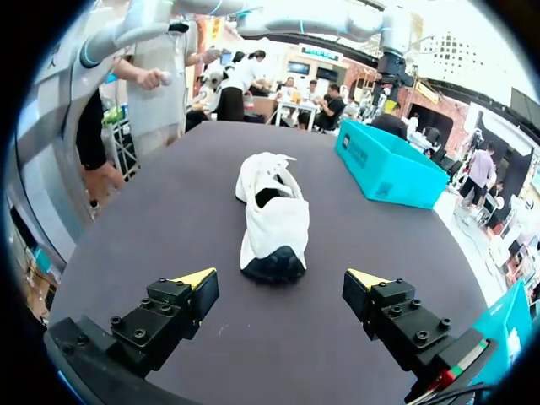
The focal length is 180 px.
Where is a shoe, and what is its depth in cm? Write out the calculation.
Pixel: (274, 242)
Edge pixels: (246, 219), (309, 215)
Size in pixels = sqrt((309 - 246)^2 + (219 - 215)^2) = 63 px
Physical size: about 6.9 cm
Depth = focal length * physical size / size in pixels = 180 * 6.9 / 63 = 19.7 cm
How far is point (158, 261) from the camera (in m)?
0.21
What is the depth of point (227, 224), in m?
0.30
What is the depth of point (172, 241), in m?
0.24
